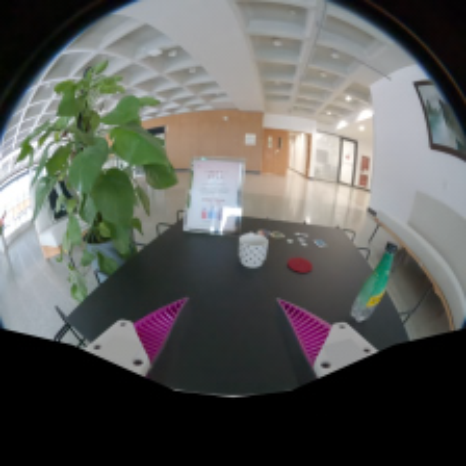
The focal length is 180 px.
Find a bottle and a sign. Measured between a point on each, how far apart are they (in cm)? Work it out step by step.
Bottle: at (375, 283), depth: about 29.0 cm
Sign: at (215, 194), depth: about 76.2 cm
Difference across the image: about 47.2 cm
Depth difference = 76.2 - 29.0 = 47.2 cm
Distance = sqrt(difference across the image^2 + depth difference^2) = sqrt(47.2^2 + 47.2^2) = 66.8 cm
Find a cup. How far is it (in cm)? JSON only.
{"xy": [252, 250], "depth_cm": 52.8}
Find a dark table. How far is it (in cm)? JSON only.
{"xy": [209, 313], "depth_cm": 37.9}
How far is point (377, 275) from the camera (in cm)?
28.9
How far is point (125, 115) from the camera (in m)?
0.428
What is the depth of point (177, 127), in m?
6.640
